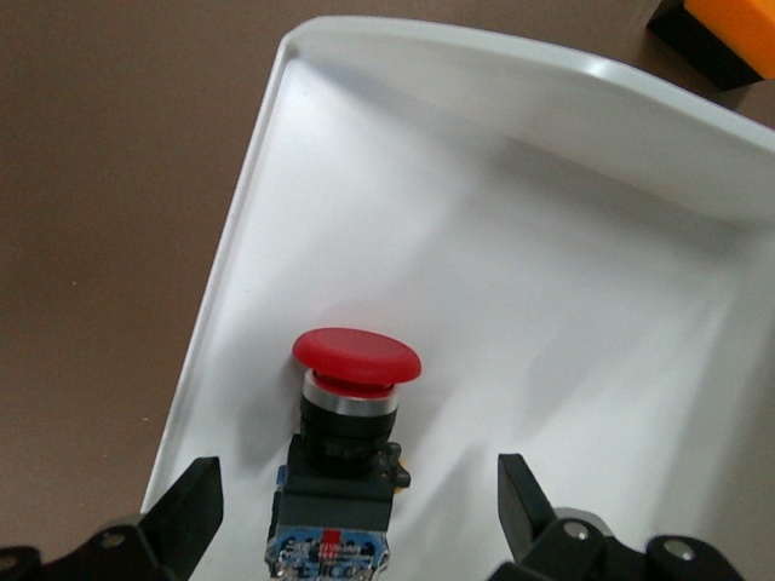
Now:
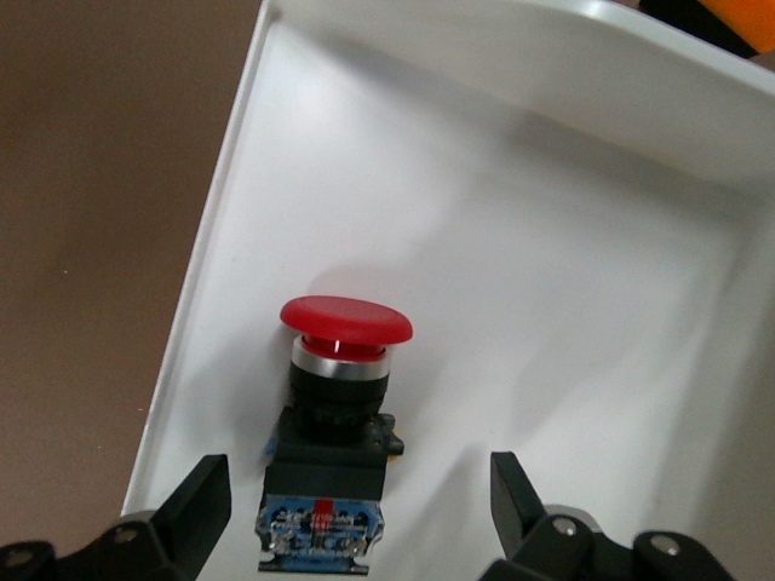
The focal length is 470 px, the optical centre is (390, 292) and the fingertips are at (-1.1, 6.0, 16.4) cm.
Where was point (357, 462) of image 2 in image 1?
[365, 495]
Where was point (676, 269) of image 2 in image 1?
[677, 287]
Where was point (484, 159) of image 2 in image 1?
[478, 185]
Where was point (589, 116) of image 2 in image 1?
[585, 151]
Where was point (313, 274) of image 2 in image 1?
[323, 305]
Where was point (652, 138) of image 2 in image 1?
[650, 175]
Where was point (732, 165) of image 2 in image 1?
[731, 202]
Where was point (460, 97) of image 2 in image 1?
[460, 129]
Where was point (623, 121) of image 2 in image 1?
[620, 159]
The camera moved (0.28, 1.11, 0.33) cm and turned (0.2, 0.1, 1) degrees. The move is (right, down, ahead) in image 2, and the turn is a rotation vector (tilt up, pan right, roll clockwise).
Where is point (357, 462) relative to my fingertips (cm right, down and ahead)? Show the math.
Same point in image 1: (365, 495)
Lens distortion: small
Without the rotation = (365, 495) rotated by (-0.2, -0.1, -1) degrees = (368, 497)
Parallax in y = 497 - 462 = 35 px
Pixels from centre = 497 - 292 = 205 px
Depth = (focal length * move down - pixels from centre * move ahead) / parallax = (470 * 1.11 - 205 * 0.33) / 35 = (521.7 - 67.65) / 35 = 454.05 / 35 = 13.0 cm
Right of the camera = (x - centre x) * depth / focal length = (357 - 390) * 13.0 / 470 = -0.9 cm
Down from the camera = (y - centre y) * depth / focal length = (462 - 292) * 13.0 / 470 = 4.7 cm
From the fingertips = (right, down, depth) - fingertips = (-0.9, 4.7, 13.0) - (-1.1, 6.0, 16.4) = (0.2, -1.3, -3.4) cm
Between the fingers? maybe
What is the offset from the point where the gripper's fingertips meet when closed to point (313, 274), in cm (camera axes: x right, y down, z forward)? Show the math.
Same point in image 1: (323, 305)
Lens distortion: small
Without the rotation = (323, 305) rotated by (-0.2, -0.1, -1) degrees = (322, 308)
Parallax in y = 308 - 274 = 34 px
Pixels from centre = 308 - 292 = 16 px
Depth = (focal length * move down - pixels from centre * move ahead) / parallax = (470 * 1.11 - 16 * 0.33) / 34 = (521.7 - 5.28) / 34 = 516.42 / 34 = 15.2 cm
Right of the camera = (x - centre x) * depth / focal length = (313 - 390) * 15.2 / 470 = -2.5 cm
Down from the camera = (y - centre y) * depth / focal length = (274 - 292) * 15.2 / 470 = -0.6 cm
From the fingertips = (right, down, depth) - fingertips = (-2.5, -0.6, 15.2) - (-1.1, 6.0, 16.4) = (-1.4, -6.6, -1.2) cm
Between the fingers? no
